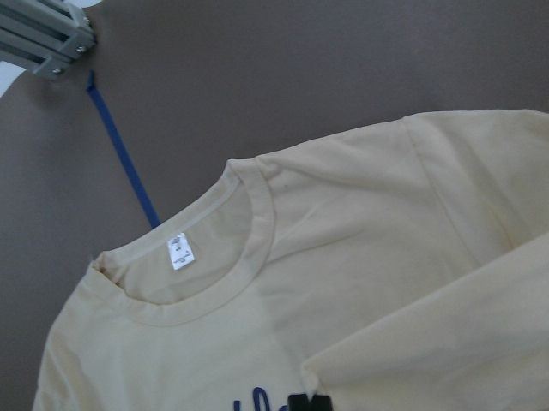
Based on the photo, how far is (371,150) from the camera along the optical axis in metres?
0.276

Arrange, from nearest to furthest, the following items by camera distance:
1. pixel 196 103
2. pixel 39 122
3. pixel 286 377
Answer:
pixel 286 377, pixel 196 103, pixel 39 122

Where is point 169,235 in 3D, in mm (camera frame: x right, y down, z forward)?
(-90, 26, 336)

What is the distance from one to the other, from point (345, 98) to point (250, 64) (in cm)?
8.2

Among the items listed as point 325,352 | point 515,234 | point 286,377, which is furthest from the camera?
point 286,377

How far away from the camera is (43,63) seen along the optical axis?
35.8 cm

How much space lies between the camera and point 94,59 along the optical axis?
14.40 inches

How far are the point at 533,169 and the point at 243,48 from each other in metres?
0.224

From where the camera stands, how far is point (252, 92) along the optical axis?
1.028 ft

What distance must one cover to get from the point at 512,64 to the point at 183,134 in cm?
24.5

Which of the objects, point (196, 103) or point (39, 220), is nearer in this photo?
point (196, 103)

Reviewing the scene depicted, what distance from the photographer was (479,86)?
0.259 metres

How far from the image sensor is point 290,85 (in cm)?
30.3

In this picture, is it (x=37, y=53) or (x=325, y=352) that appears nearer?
(x=325, y=352)

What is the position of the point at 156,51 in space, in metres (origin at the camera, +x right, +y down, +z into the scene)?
(-0.103, -0.132, 0.343)

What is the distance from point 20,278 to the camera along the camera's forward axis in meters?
0.397

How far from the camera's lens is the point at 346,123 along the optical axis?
0.288m

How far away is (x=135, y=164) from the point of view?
35.0 centimetres

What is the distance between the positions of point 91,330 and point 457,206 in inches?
12.70

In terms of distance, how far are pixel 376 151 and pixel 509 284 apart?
0.118 m

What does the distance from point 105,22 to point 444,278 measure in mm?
356

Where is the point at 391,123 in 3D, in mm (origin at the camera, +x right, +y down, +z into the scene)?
(80, -56, 274)

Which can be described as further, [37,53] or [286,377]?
[37,53]
